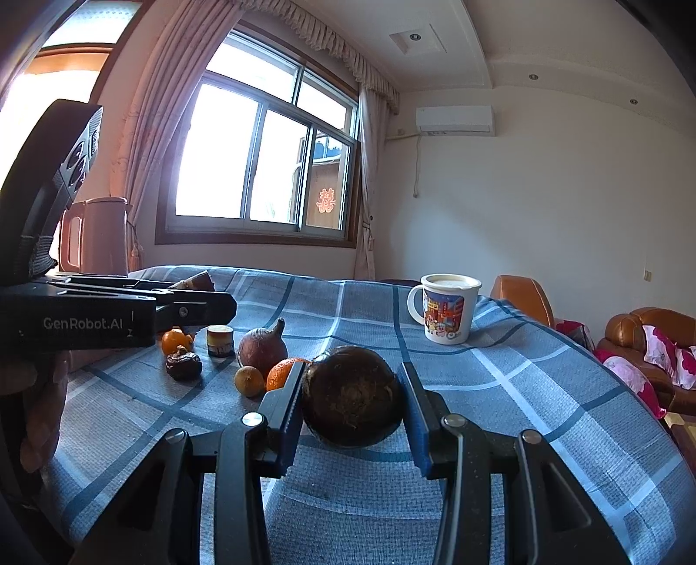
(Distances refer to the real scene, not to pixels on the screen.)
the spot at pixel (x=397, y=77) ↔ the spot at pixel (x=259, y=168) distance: 6.2 feet.
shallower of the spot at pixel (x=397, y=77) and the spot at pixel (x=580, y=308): The spot at pixel (x=580, y=308).
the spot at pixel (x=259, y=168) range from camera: 5.2 feet.
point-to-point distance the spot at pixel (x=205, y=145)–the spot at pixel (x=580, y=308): 10.1 feet.
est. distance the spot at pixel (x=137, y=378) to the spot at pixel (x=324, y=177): 7.6 feet.
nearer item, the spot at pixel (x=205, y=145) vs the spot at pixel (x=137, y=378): The spot at pixel (x=137, y=378).
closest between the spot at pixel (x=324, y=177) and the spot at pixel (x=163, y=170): The spot at pixel (x=163, y=170).
